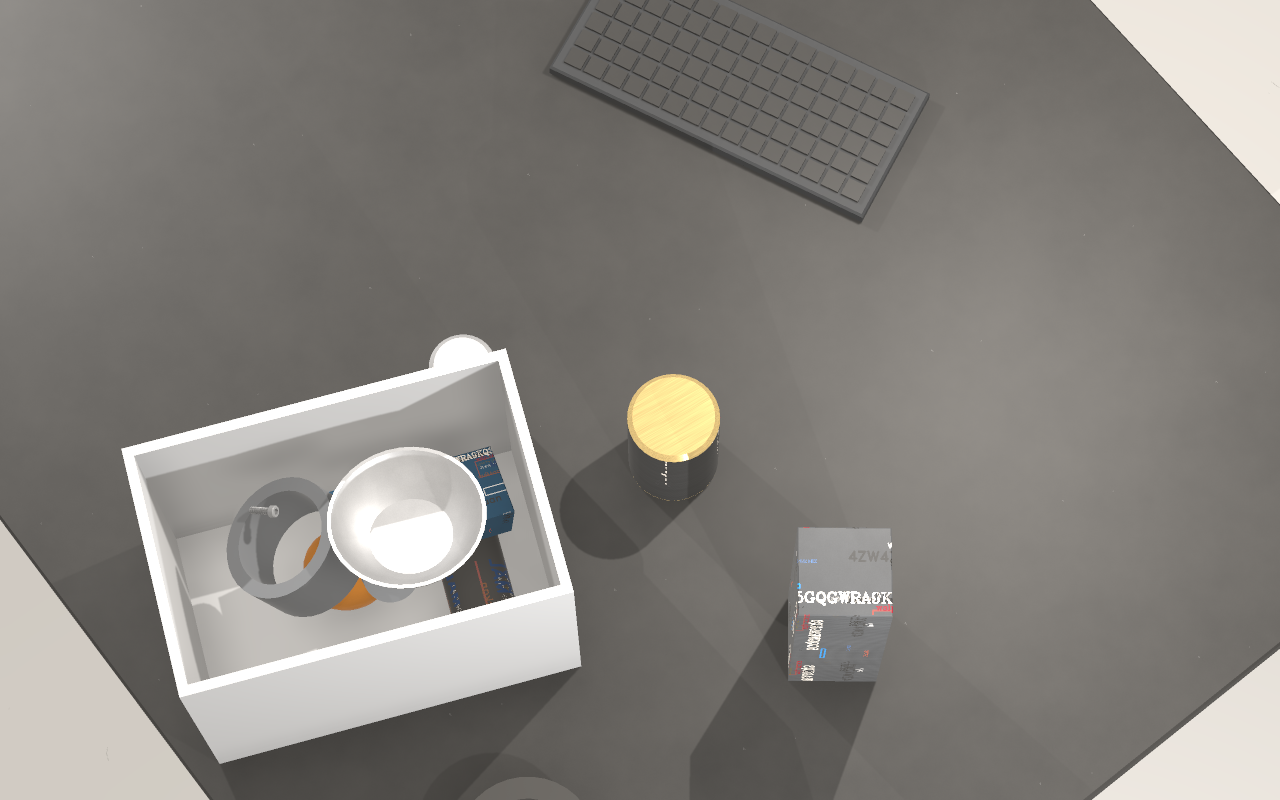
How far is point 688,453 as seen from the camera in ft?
8.095

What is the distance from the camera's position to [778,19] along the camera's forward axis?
271.4 cm

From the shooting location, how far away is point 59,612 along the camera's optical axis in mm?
3198

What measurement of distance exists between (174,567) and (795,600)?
493 millimetres

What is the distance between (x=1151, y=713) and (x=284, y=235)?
2.710ft

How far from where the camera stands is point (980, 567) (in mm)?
2548

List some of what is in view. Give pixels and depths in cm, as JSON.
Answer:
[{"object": "bowl", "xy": [406, 517], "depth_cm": 240.2}]

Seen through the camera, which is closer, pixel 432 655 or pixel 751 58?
pixel 432 655

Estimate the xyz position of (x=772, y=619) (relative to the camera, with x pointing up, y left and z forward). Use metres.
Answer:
(-0.178, -0.108, 2.535)

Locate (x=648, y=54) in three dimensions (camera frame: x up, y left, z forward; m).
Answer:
(0.297, -0.007, 2.685)

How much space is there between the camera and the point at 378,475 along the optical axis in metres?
2.402

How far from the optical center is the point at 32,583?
320.8 centimetres

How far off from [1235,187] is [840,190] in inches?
13.29

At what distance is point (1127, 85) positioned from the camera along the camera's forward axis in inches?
105.93

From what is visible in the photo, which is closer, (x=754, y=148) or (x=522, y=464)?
(x=522, y=464)

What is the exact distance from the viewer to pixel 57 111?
2.690 metres

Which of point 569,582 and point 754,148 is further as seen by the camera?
point 754,148

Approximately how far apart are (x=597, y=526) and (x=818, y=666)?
22.5cm
